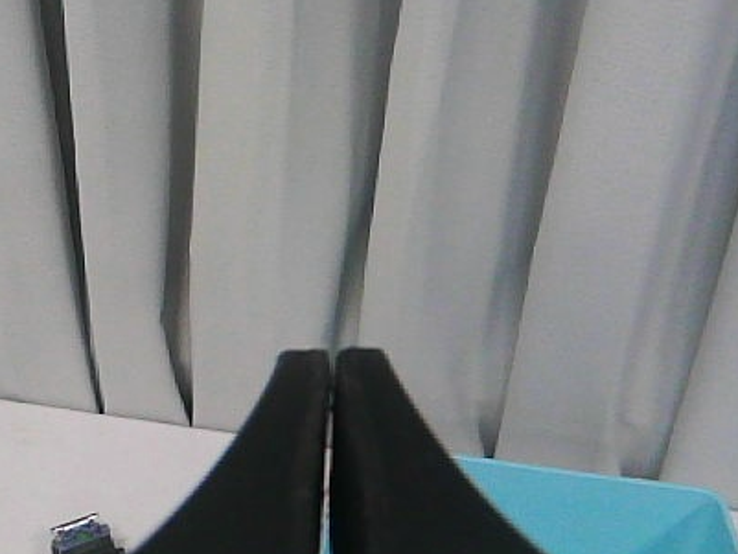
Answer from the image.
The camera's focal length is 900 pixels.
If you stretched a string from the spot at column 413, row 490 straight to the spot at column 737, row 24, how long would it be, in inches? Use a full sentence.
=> The distance from the spot at column 413, row 490 to the spot at column 737, row 24 is 20.9 inches.
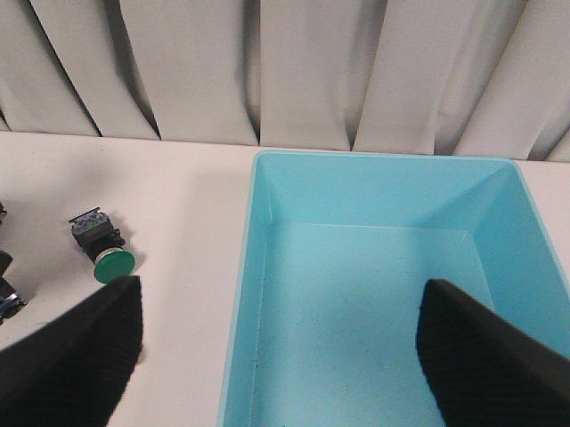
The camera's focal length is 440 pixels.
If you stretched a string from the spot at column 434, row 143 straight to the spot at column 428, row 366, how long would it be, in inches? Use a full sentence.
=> The distance from the spot at column 434, row 143 to the spot at column 428, row 366 is 17.7 inches.
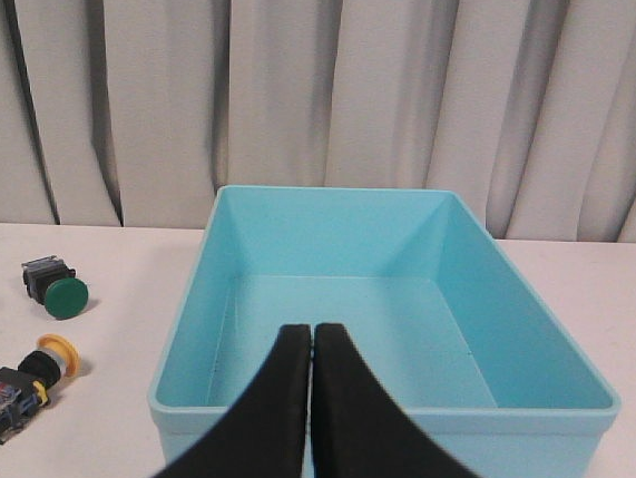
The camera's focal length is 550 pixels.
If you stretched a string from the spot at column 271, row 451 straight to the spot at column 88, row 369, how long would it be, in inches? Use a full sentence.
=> The distance from the spot at column 271, row 451 to the spot at column 88, row 369 is 16.6 inches.
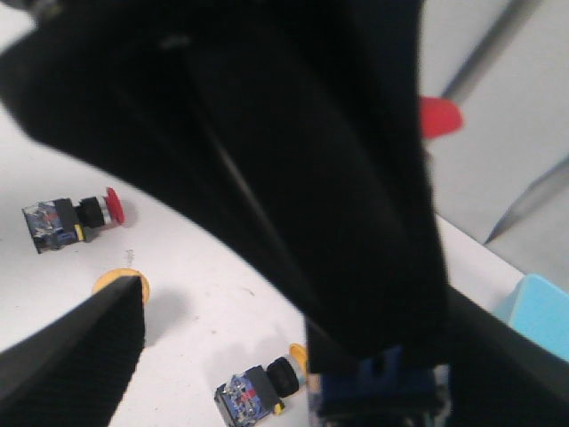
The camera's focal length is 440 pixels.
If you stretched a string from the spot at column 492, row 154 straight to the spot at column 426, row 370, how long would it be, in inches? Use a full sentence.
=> The distance from the spot at column 492, row 154 to the spot at column 426, row 370 is 16.3 inches.
